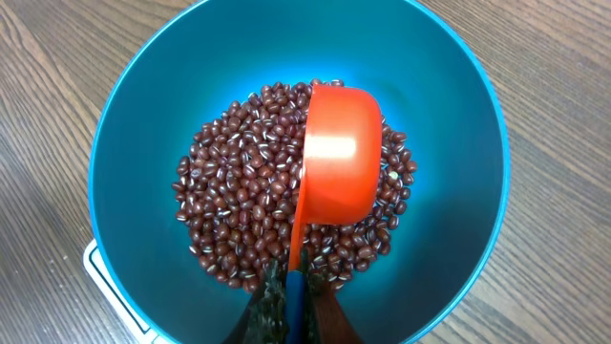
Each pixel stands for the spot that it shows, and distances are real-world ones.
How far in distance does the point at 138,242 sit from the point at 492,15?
0.970ft

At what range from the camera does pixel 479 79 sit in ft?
0.40

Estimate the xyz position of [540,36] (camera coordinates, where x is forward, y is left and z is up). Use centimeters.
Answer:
(23.8, -18.5, 10.4)

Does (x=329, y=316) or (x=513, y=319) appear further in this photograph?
(x=513, y=319)

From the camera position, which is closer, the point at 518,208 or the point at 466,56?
the point at 466,56

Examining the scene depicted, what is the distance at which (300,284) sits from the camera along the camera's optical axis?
0.265ft

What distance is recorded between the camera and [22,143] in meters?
0.26

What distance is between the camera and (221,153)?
172mm

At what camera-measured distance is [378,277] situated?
0.506 feet

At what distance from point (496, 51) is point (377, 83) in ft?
0.43

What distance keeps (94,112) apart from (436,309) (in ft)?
0.94

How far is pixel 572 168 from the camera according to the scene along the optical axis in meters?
0.21

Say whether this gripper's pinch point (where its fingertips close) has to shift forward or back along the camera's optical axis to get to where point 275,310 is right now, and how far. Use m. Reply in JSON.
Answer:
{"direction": "back", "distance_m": 0.029}

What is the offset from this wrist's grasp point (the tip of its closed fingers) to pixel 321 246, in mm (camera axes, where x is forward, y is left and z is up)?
(68, -10, -5)

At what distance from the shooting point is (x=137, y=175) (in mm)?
152

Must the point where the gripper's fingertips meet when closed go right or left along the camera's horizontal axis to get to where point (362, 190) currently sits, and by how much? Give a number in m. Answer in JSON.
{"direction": "right", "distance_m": 0.023}

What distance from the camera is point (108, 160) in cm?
13.7

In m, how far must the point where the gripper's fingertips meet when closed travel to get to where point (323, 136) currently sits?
0.05

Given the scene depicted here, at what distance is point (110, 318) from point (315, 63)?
22.1cm

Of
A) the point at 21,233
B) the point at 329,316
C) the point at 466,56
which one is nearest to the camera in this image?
the point at 329,316

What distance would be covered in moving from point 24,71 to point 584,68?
464 mm

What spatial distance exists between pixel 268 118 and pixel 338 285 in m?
0.10

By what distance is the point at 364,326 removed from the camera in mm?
124

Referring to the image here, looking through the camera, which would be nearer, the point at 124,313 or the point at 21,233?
the point at 124,313

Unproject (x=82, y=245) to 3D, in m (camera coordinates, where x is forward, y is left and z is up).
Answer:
(0.229, 0.165, -0.056)

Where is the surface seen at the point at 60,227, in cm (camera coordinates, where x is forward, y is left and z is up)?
(23.4, 18.5, -4.4)

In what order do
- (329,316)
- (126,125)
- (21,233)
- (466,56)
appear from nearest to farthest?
(329,316)
(466,56)
(126,125)
(21,233)
